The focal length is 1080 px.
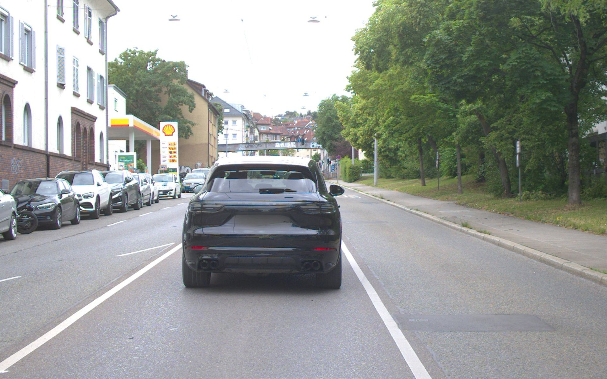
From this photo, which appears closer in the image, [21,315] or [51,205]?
[21,315]

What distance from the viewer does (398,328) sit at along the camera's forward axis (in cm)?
1042

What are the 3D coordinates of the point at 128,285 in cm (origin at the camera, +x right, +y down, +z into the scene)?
(-223, 128, 1393)

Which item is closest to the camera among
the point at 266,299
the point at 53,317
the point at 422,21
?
the point at 53,317

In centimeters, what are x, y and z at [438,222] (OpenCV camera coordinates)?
(386, 102, 3040)

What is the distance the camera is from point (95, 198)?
116 feet

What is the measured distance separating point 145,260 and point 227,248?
5467mm

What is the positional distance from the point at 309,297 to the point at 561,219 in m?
15.1

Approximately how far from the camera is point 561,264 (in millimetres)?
16931

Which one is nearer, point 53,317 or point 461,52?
point 53,317

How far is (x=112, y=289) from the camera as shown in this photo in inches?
531

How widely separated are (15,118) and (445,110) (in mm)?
21898

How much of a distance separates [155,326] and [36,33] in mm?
35846

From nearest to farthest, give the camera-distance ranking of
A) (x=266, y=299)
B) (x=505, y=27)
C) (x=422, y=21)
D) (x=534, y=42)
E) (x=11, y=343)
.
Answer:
(x=11, y=343), (x=266, y=299), (x=505, y=27), (x=534, y=42), (x=422, y=21)

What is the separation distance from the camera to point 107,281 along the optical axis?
47.2 ft

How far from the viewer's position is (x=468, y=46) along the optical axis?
30.9 metres

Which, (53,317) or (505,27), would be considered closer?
(53,317)

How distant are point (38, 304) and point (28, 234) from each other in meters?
15.0

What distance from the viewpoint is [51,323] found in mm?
10704

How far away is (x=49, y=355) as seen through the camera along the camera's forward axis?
28.8 ft

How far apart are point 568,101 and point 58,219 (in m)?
13.9

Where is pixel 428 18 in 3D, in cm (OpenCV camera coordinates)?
(451, -588, 3829)

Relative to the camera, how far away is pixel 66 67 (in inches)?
1921
